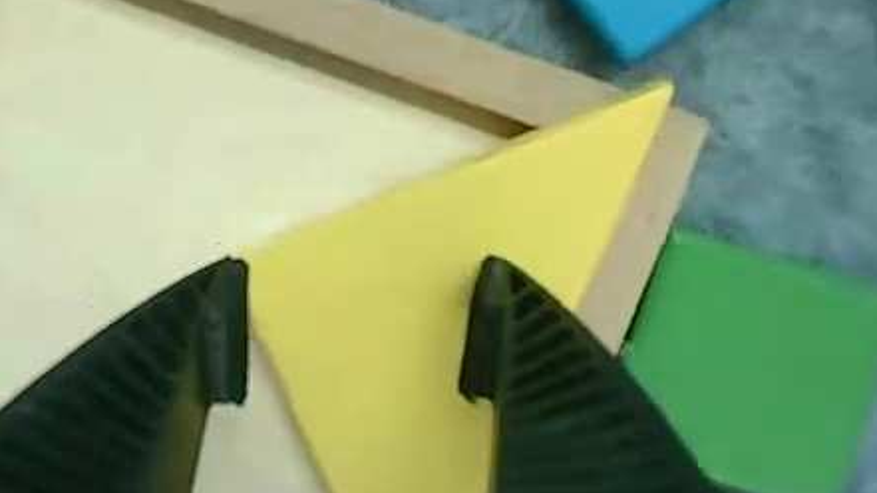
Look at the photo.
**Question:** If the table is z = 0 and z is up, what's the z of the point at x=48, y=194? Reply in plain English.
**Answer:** It's 0.0 centimetres up.

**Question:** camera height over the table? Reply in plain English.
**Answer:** The camera is at 14.0 centimetres.

